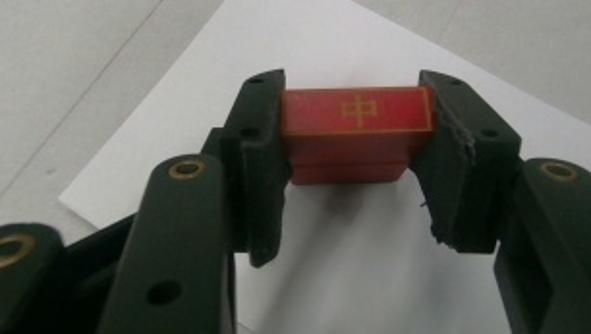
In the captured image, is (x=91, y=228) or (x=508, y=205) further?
(x=91, y=228)

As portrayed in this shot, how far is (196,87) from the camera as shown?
13.7 cm

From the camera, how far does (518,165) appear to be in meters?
0.074

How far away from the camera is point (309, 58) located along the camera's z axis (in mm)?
137

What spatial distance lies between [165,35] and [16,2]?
0.058 meters

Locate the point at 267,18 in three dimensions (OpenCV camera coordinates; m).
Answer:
(-0.009, -0.051, 0.142)

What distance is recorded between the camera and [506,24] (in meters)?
0.136

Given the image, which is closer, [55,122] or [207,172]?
[207,172]

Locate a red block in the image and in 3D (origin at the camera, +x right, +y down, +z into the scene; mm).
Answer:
[354, 134], at (11, -6, 79)

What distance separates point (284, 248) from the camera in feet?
0.402

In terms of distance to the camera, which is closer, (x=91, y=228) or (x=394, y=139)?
(x=394, y=139)

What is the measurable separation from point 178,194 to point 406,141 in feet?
0.149

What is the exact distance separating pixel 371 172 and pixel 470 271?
0.042 meters

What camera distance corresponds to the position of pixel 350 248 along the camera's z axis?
121 millimetres

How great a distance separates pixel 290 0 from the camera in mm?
143

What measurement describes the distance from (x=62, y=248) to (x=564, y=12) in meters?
0.159

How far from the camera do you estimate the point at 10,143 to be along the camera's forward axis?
13.9 cm

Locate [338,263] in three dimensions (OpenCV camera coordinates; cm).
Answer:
(1.3, 2.7, 12.0)
